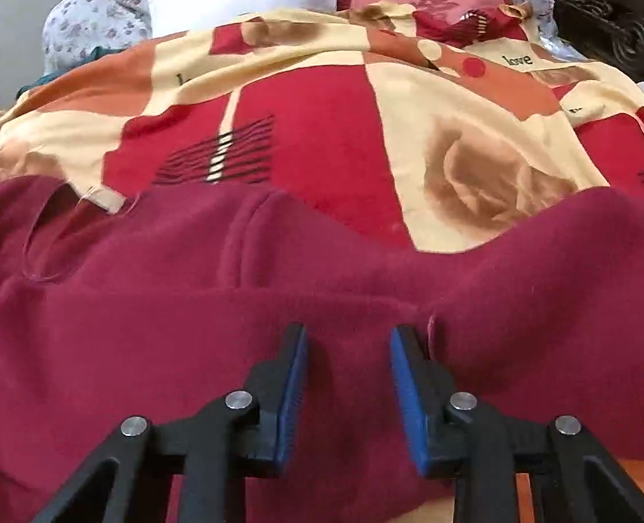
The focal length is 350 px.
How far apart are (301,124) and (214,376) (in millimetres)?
192

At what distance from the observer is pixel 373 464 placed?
0.338 ft

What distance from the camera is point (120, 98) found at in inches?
13.51

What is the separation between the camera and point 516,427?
66 mm

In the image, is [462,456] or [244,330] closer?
[462,456]

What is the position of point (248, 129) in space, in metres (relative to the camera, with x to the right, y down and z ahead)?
(-0.059, -0.102, 0.259)

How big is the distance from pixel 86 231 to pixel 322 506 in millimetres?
206

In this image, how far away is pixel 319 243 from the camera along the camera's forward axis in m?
0.17

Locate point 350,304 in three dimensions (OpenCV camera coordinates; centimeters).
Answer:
(1.0, 1.5, 12.5)

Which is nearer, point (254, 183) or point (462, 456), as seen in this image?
point (462, 456)

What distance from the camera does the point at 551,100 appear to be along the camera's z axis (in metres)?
0.29

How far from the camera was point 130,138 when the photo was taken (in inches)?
12.02

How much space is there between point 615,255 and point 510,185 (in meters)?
0.15

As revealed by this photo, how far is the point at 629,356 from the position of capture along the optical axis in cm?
10.3

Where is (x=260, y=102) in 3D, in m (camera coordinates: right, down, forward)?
(-0.055, -0.135, 0.277)

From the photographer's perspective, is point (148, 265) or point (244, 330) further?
point (148, 265)

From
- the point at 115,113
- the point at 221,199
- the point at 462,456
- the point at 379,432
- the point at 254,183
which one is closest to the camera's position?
the point at 462,456

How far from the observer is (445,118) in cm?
26.5

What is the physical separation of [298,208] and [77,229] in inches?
6.08

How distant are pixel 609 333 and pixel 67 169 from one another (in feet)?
1.38

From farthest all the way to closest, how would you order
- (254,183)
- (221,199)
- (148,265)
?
(254,183), (221,199), (148,265)

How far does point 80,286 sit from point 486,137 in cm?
31.9

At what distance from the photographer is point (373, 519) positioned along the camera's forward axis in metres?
0.10
